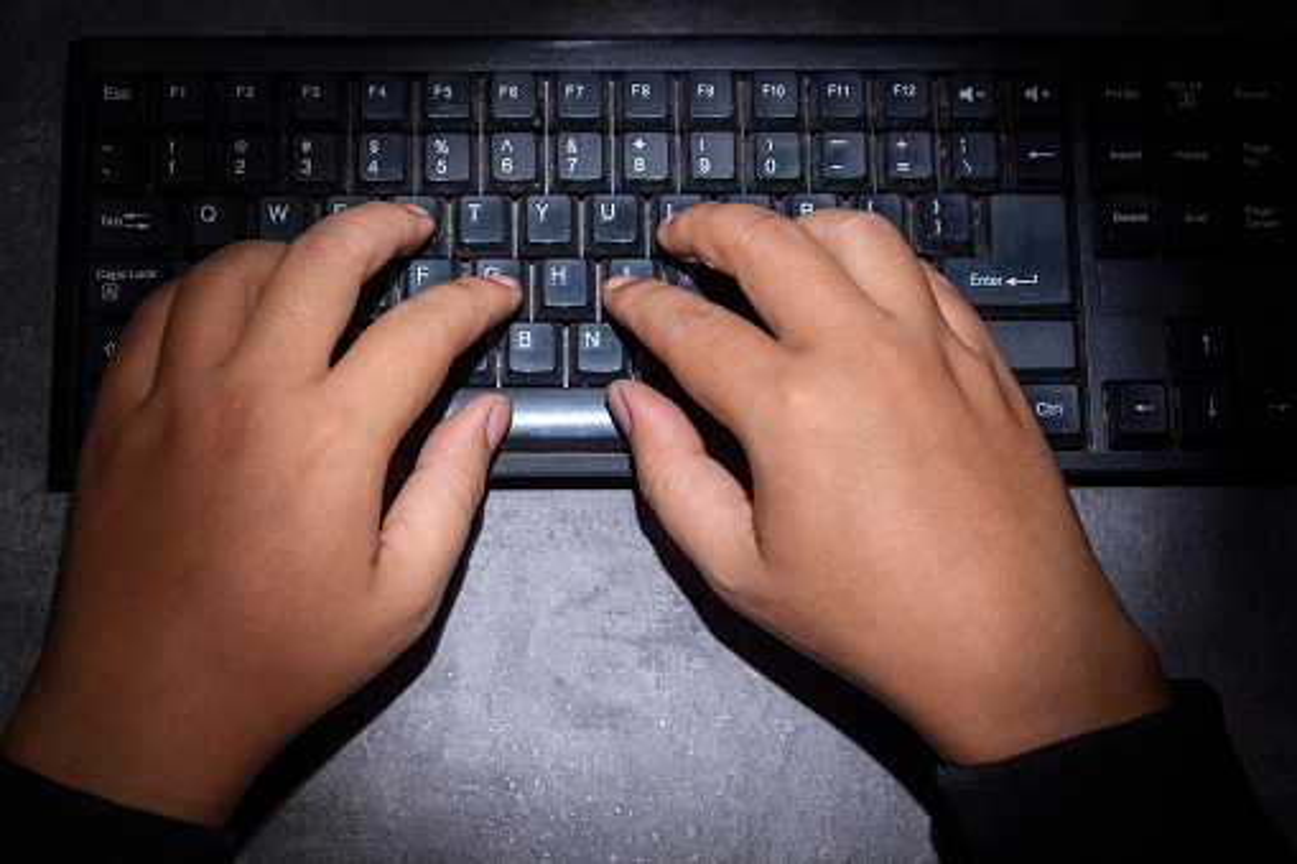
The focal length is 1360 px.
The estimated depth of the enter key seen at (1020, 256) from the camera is 15.6 inches.
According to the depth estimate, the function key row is 15.4 inches from the camera.
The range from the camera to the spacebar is 15.2 inches.
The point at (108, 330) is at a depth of 15.2 inches.
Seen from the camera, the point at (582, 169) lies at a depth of 15.4 inches.
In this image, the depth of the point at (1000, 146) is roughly 15.6 inches.
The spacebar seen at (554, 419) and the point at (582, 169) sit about 2.8 inches from each other.
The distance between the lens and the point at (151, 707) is 13.8 inches.
